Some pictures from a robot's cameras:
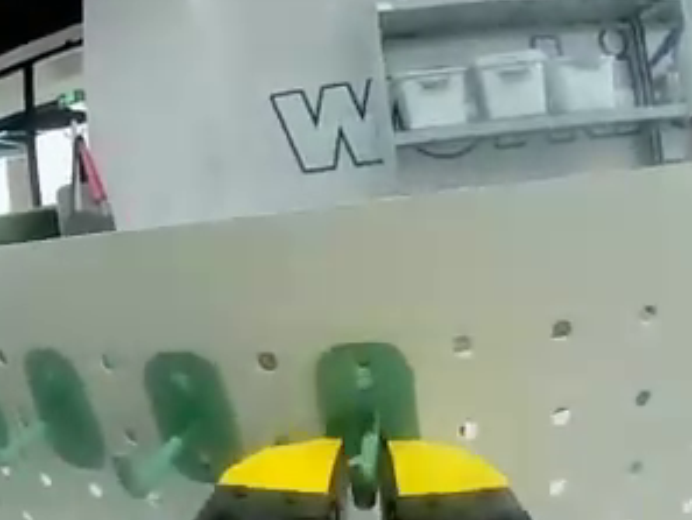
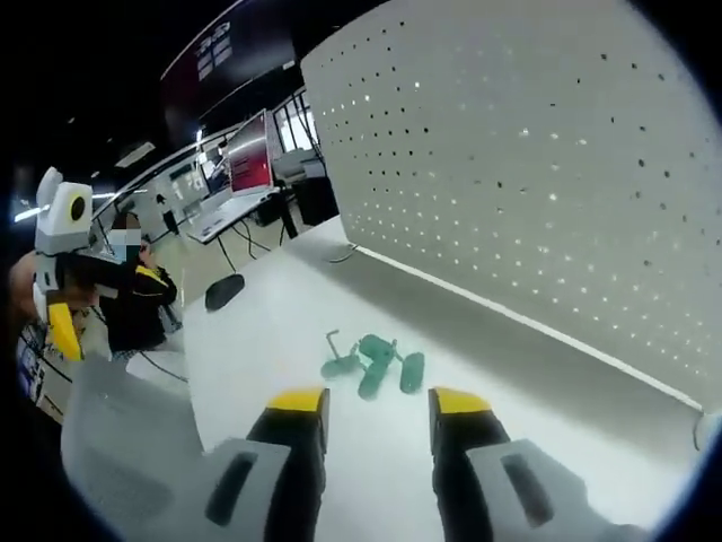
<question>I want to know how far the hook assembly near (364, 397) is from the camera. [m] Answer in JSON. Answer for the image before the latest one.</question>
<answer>{"value_m": 0.13}</answer>
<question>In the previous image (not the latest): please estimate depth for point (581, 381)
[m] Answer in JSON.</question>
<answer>{"value_m": 0.12}</answer>
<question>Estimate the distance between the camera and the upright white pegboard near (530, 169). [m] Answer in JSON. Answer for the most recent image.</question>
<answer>{"value_m": 0.15}</answer>
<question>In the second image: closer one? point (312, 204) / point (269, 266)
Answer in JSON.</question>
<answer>{"value": "point (269, 266)"}</answer>
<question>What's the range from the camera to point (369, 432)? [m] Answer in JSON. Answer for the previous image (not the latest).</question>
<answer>{"value_m": 0.13}</answer>
